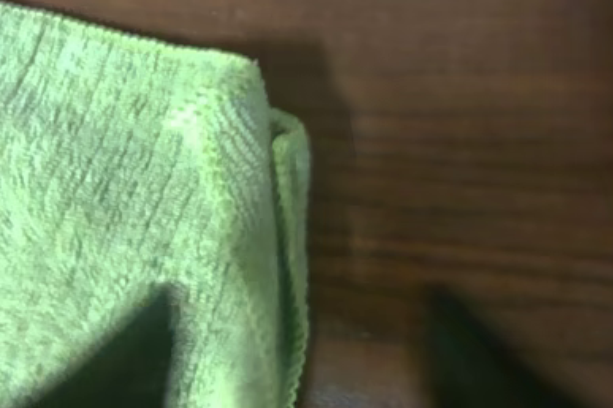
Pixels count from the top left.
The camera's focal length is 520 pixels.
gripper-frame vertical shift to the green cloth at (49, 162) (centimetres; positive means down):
-0.5
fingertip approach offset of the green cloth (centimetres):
5.4
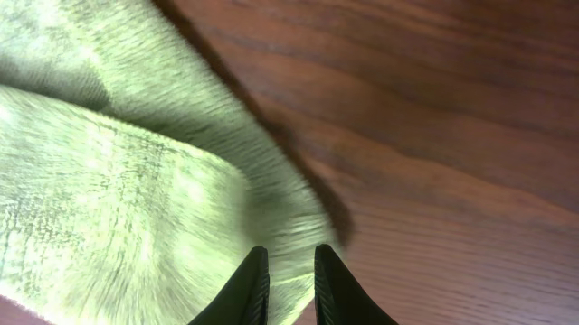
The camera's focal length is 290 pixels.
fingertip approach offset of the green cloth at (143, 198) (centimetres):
5.3
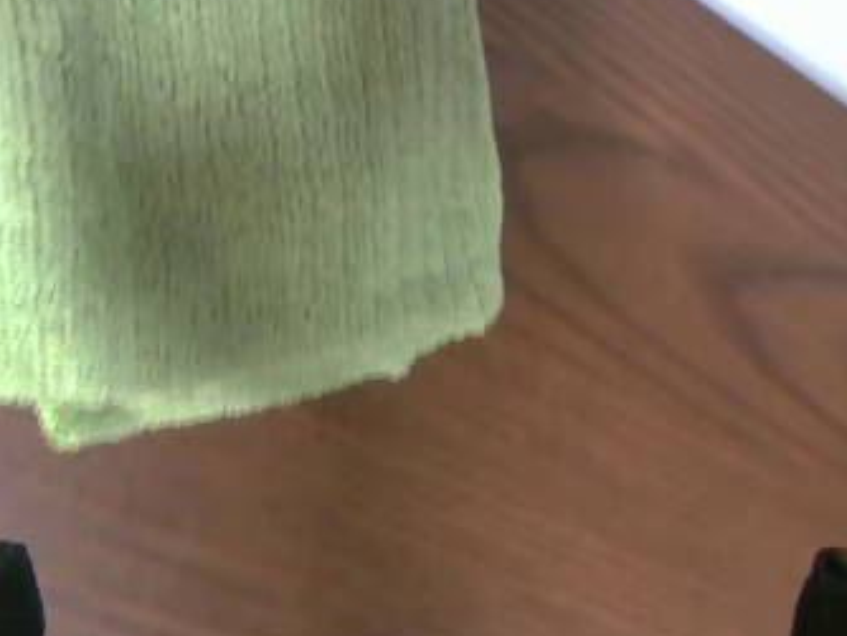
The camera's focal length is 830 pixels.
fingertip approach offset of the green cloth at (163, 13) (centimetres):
11.8
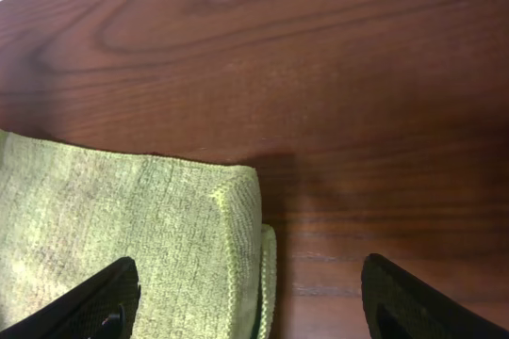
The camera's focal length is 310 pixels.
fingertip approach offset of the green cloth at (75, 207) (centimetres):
12.4
